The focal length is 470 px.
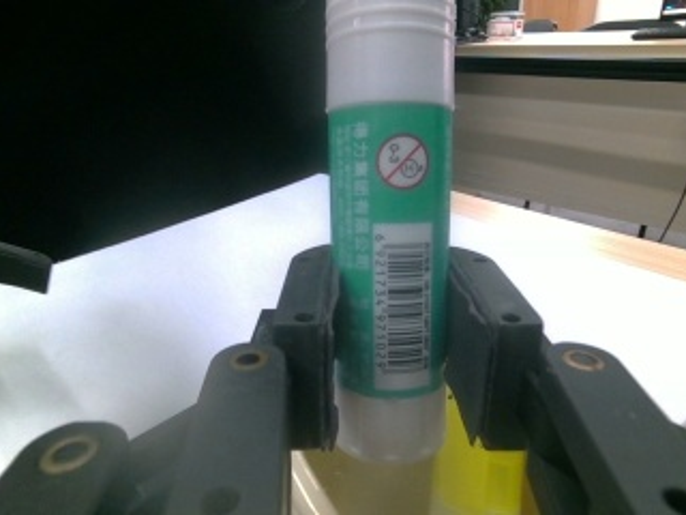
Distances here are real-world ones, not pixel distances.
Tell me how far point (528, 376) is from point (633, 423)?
1.8 cm

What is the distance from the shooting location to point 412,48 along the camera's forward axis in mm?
82

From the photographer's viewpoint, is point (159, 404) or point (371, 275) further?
point (159, 404)

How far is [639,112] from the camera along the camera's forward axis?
1235mm

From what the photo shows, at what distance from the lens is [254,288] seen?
38.6cm

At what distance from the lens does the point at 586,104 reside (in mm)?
1325

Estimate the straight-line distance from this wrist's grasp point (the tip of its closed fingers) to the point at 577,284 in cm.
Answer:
29.6

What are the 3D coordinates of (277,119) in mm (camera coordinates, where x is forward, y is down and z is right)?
(819, -243, -114)

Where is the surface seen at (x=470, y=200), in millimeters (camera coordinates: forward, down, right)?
(569, -70, 157)

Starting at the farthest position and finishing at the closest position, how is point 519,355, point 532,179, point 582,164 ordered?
point 532,179, point 582,164, point 519,355

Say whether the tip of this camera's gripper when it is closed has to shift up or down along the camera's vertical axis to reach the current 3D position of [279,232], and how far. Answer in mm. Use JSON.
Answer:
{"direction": "up", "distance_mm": 32}

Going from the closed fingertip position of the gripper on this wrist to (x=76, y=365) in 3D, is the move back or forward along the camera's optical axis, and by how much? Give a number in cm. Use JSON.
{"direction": "forward", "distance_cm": 20.2}

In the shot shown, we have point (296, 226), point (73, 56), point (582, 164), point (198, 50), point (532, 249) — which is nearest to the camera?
point (532, 249)

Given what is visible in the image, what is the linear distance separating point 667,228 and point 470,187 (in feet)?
2.090

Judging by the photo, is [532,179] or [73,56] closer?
[73,56]

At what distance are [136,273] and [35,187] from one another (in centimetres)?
34.2

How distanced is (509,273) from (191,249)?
29.8 cm

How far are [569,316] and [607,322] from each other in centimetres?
2.4

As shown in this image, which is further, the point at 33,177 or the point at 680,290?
the point at 33,177

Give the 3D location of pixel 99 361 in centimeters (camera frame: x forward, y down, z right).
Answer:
(31.7, 7.1, -16.5)

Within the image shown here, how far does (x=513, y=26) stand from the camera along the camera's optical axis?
1654 millimetres

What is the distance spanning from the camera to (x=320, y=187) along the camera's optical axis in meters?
0.597

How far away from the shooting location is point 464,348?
0.279 feet

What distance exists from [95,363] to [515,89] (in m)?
1.480

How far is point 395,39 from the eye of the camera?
0.081 m

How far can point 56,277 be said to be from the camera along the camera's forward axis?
1.410ft

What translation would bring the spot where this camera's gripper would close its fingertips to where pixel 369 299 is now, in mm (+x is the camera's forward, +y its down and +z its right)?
(-22, 2, -5)
